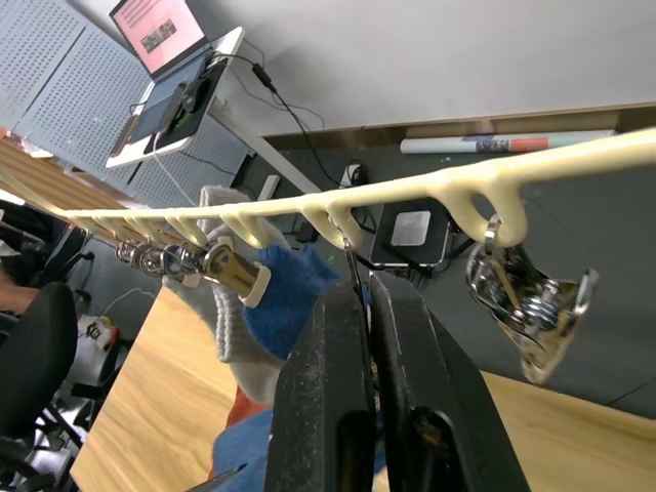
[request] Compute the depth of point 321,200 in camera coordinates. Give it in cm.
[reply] approximately 9.2 centimeters
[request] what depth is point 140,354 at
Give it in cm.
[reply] approximately 63.8 centimeters
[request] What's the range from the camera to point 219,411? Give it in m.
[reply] approximately 0.478 meters
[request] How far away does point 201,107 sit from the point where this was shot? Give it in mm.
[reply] approximately 1035 millimeters
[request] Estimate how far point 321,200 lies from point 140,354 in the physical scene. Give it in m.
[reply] approximately 0.649 meters
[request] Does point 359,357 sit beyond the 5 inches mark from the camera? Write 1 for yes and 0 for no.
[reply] 0
